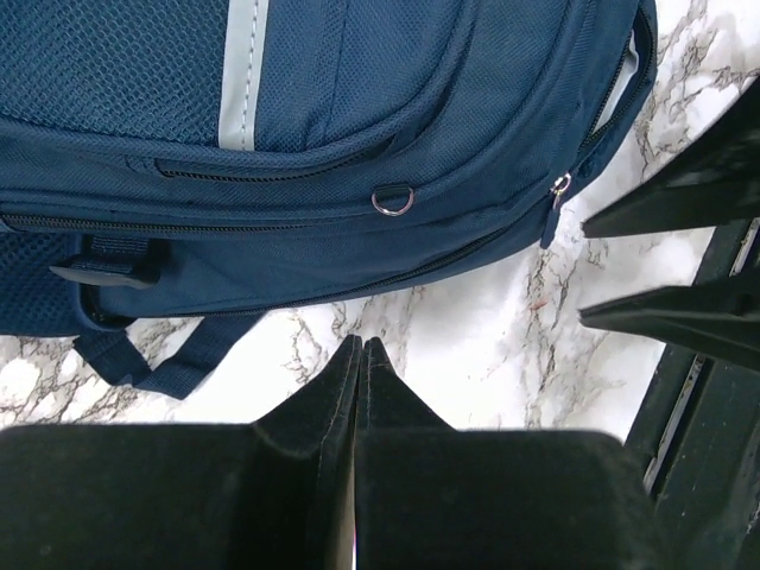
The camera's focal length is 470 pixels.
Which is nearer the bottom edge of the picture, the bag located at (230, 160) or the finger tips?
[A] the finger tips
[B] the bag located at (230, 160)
A
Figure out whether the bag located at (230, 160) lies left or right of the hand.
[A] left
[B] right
A
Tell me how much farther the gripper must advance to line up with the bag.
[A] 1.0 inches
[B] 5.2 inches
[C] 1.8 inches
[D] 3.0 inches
A
